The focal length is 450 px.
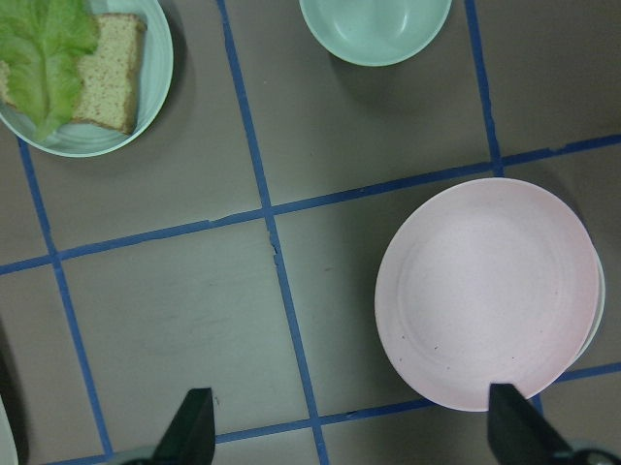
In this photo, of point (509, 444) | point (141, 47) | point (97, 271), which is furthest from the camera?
point (97, 271)

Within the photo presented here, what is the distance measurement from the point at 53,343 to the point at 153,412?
13.5cm

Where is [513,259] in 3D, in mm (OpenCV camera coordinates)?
(207, 26, 464)

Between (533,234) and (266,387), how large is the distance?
325 mm

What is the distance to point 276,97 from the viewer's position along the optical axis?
0.46 metres

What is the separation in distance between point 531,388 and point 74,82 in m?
0.54

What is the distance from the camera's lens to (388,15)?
0.44 meters

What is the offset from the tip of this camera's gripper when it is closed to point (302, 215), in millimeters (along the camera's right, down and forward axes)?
(-24, -77, 315)

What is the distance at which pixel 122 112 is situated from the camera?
0.44 metres

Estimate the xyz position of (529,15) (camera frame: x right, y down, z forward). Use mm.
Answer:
(214, -217, 444)

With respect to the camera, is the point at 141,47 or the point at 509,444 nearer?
the point at 509,444

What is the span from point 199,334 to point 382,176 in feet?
0.86

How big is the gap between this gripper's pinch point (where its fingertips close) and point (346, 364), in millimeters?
342

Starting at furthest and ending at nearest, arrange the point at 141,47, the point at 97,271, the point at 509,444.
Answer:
the point at 97,271 > the point at 141,47 > the point at 509,444

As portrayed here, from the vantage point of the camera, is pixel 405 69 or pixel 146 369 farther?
pixel 146 369

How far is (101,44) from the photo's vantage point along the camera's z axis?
17.32 inches

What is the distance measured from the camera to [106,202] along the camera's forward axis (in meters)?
0.48

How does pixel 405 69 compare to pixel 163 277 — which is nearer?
pixel 405 69

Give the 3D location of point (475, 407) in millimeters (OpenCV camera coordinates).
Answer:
(158, 168, 436)

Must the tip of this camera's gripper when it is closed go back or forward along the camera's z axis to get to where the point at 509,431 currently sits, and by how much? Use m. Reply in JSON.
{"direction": "back", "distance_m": 0.030}

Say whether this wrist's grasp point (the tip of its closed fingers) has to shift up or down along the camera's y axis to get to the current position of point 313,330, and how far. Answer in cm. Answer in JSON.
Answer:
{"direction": "down", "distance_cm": 4.7}

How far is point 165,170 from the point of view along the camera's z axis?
47.6 centimetres

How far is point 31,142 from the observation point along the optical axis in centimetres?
45.0

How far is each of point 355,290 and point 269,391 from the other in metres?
0.15

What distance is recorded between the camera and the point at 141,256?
1.596 feet

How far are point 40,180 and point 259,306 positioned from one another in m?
0.27

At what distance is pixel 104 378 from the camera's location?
50.3cm
